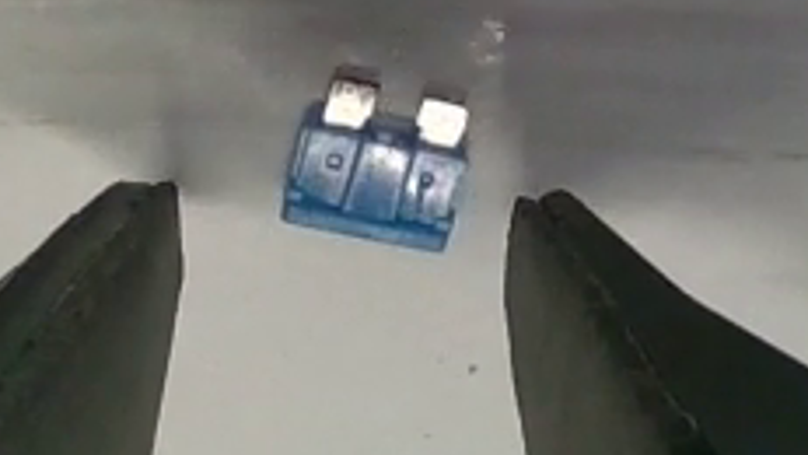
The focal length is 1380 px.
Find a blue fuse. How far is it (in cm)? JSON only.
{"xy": [369, 173], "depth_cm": 15.0}
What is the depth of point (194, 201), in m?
0.162
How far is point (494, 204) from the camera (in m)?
0.160
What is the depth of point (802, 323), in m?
0.168
